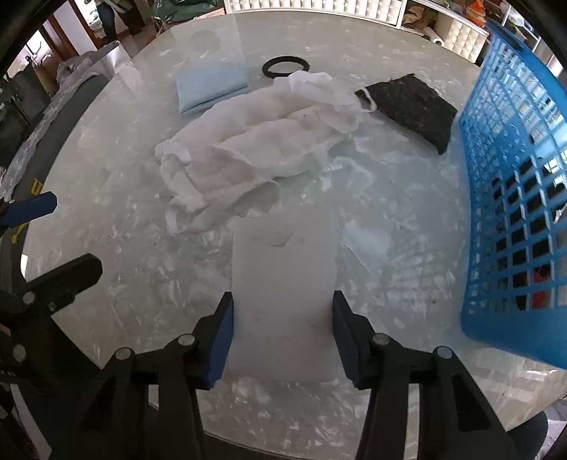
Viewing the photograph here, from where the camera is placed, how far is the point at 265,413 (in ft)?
0.271

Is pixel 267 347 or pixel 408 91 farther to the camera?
pixel 408 91

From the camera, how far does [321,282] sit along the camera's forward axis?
9.7 centimetres

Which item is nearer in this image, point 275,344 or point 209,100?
point 275,344

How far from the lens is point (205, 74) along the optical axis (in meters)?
0.161

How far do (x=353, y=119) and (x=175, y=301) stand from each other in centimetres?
15.0

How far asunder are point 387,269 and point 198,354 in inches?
3.66

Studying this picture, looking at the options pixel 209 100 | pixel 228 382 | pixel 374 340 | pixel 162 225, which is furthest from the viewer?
pixel 209 100

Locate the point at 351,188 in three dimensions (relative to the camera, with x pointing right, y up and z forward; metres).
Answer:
(0.037, 0.023, 0.116)

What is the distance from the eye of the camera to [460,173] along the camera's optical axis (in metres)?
0.117

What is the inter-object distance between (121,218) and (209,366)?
0.117 metres

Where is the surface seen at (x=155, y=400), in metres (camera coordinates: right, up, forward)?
(-0.073, -0.096, 0.083)

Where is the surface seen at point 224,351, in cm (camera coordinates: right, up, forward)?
(-2.4, -4.9, 7.9)

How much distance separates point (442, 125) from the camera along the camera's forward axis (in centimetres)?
12.1

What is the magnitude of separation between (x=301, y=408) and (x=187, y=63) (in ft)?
0.994

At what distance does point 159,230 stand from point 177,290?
3.8cm

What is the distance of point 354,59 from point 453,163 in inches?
5.30

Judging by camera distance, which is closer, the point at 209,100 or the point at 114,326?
the point at 114,326

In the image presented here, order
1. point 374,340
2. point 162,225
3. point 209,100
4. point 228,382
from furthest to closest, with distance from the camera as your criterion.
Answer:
point 209,100 → point 162,225 → point 228,382 → point 374,340

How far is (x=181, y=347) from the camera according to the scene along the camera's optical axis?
0.067m

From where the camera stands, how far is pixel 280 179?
0.394ft

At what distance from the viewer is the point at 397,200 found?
0.113 meters

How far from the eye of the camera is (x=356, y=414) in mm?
79
